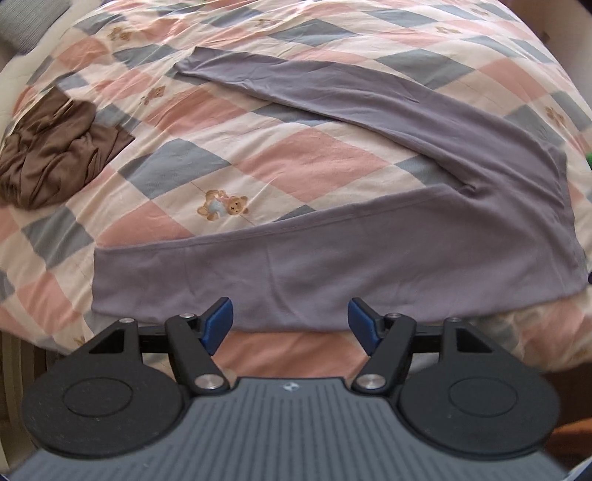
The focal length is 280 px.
From where the picture was taken, the surface at (416, 161) is about 0.379 metres away.
The depth of the surface at (316, 108) is 0.442 metres.
From where the picture was taken, the surface at (275, 444) is about 0.042 metres away.
